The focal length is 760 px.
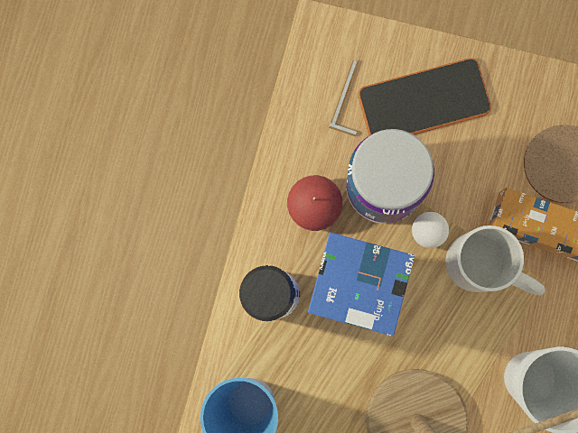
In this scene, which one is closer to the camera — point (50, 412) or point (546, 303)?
point (546, 303)

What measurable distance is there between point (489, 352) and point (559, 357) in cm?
14.0

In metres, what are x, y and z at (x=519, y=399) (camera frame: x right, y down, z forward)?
(0.196, 0.155, 0.644)

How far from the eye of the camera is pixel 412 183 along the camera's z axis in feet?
2.42

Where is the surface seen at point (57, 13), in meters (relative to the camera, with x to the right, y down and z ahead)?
(-0.478, -0.418, 1.563)

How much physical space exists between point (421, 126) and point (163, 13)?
34.13 inches

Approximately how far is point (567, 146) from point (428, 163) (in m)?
0.21

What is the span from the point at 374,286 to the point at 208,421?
0.23 meters

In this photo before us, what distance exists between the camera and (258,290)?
0.72 metres

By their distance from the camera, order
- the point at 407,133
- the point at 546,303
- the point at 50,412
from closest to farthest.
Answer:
the point at 407,133
the point at 546,303
the point at 50,412

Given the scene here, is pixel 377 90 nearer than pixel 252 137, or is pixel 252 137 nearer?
pixel 377 90

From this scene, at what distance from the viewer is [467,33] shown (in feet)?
4.97

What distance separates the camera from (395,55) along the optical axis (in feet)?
2.86

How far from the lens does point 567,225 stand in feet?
2.64

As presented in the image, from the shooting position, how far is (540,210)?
80.8 cm

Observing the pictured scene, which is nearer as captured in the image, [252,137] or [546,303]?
[546,303]

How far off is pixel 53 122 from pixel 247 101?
0.40 meters

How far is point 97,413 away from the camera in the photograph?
1468 mm

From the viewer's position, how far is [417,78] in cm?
86.0

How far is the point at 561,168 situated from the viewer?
844 millimetres

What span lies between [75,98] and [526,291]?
3.460ft

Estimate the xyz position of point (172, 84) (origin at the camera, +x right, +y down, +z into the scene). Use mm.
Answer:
(-237, -268, 1534)

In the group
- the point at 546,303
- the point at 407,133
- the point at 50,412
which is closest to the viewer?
the point at 407,133
